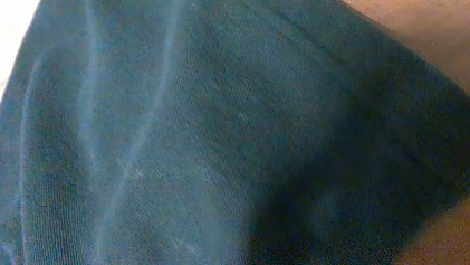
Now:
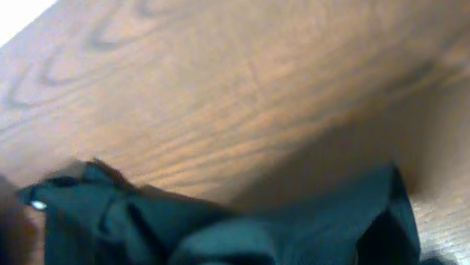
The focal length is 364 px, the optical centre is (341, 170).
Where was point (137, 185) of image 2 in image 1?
out of view
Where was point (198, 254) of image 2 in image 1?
out of view
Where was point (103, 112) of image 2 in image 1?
out of view
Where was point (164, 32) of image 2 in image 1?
out of view
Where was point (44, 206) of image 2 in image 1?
out of view
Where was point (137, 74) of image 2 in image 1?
out of view
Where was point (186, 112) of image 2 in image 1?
out of view
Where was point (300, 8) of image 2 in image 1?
out of view
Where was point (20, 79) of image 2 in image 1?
out of view
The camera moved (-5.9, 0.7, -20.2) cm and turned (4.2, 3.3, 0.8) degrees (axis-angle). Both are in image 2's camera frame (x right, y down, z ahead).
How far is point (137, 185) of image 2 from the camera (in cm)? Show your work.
Match in image 1: out of view, so can't triangulate
Estimated depth: about 43.5 cm
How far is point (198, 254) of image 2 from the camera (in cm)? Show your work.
Match in image 1: out of view, so can't triangulate
Estimated depth: about 36.7 cm
